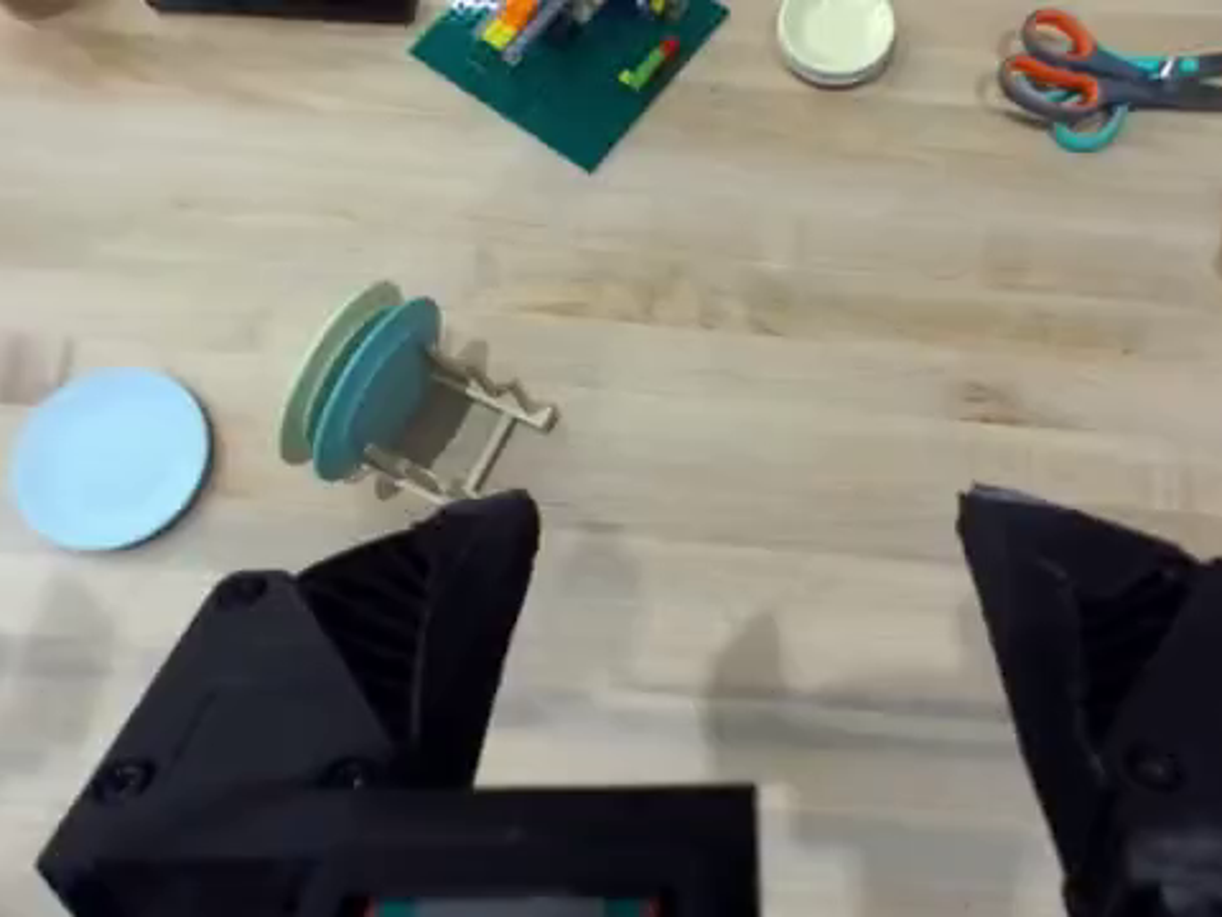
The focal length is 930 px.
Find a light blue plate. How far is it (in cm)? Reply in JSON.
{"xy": [110, 454], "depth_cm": 56.8}
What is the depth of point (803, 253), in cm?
61.2
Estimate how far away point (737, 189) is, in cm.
62.4
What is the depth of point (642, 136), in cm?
63.4
